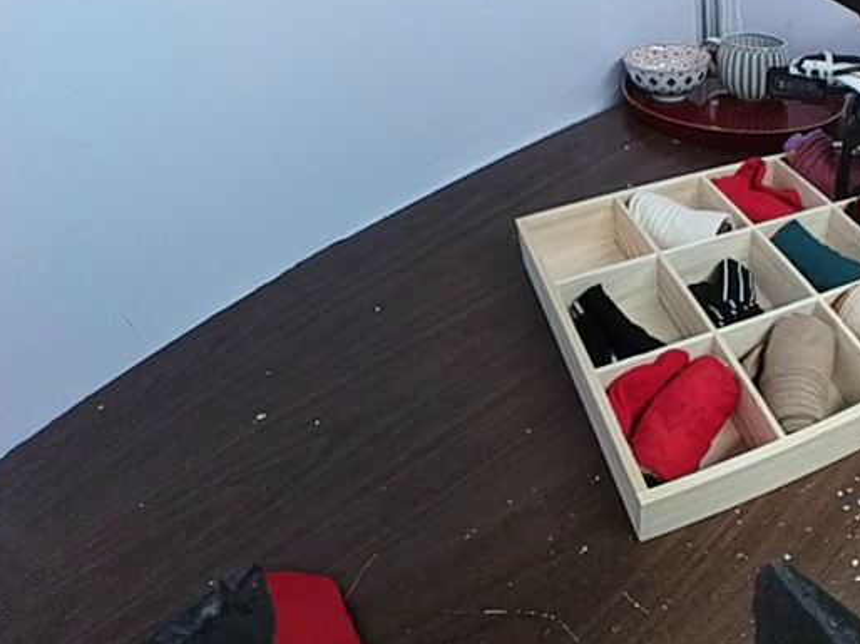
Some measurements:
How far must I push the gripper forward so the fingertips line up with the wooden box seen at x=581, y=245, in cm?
39.1 cm

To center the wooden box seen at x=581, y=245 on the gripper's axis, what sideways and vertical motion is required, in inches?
right 2.1 in and down 2.3 in

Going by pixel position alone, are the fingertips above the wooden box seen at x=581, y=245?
no

